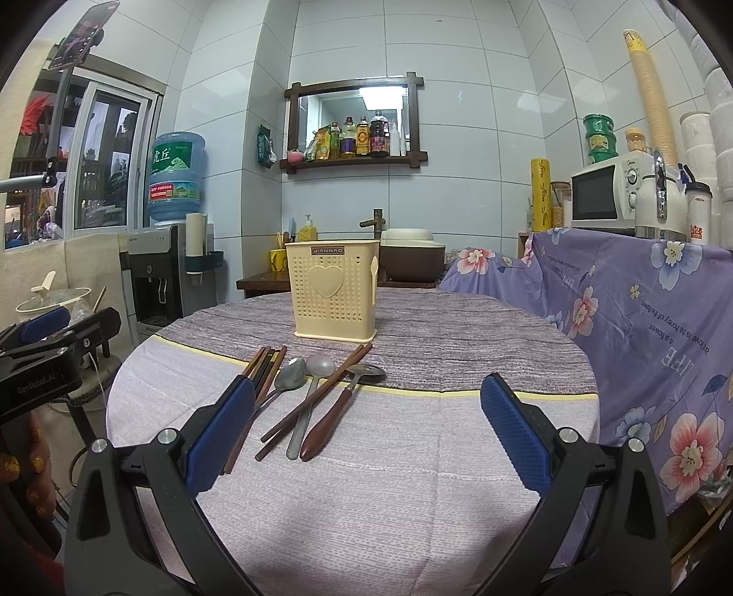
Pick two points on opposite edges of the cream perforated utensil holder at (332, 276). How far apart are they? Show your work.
Physical size ≈ 13.5 cm
Edge pixels: (291, 291), (375, 291)
Size in the image = 375 − 291 = 84 px
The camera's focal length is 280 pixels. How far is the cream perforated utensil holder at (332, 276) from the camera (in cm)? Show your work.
Depth = focal length × physical size / size in the image = 280 × 13.5 / 84 = 45.0 cm
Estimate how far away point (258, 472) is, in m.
0.170
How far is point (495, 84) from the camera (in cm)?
113.5
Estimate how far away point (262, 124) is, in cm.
113.6
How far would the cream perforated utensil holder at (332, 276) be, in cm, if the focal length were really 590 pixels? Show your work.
Depth = focal length × physical size / size in the image = 590 × 13.5 / 84 = 94.8 cm
